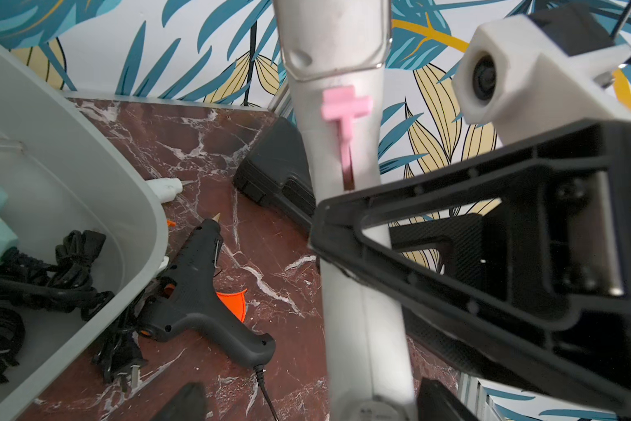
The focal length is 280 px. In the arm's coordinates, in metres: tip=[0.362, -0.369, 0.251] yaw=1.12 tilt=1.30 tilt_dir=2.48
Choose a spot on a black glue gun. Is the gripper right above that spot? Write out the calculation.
Black glue gun: pixel (195, 296)
Where the gripper would land: (311, 391)
Offset right in the image ≈ -0.005 m
Offset up in the image ≈ 0.129 m
Image right, in the arm's axes = (cos(yaw), sin(yaw)) = (cos(1.12), sin(1.12)) = (0.436, 0.900)
Image up, in the arm's axes = (-sin(yaw), cos(yaw)) = (-0.900, 0.436)
Move = offset right × image right + offset up × image up = -0.005 × (0.436, 0.900) + 0.129 × (-0.900, 0.436) = (-0.118, 0.052) m
Target = tip + move = (0.362, -0.369) + (-0.118, 0.052) = (0.244, -0.317) m
Distance to move = √((-0.118)² + 0.052²) = 0.129 m
Lined up (within 0.02 m)? 0.129 ≥ 0.02, so no
